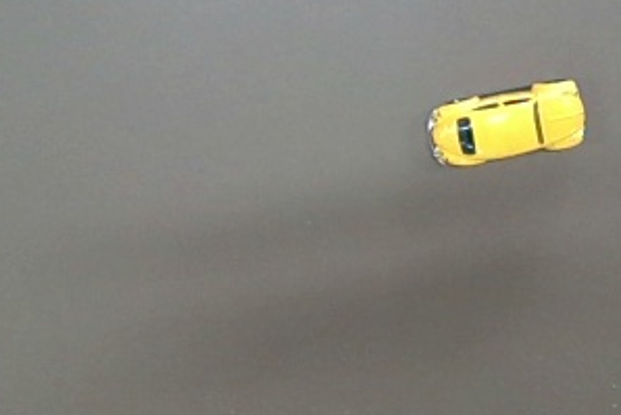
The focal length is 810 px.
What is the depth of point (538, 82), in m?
0.572
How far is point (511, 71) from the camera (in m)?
0.572
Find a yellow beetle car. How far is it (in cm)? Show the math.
Pixel: (534, 119)
Edges: (429, 137), (585, 109)
Size in pixels = sqrt((585 - 429)**2 + (137 - 109)**2) = 158 px
Physical size ~ 10.8 cm
Depth = focal length * physical size / size in pixels = 810 * 10.8 / 158 = 55.4 cm
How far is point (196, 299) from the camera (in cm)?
59.8
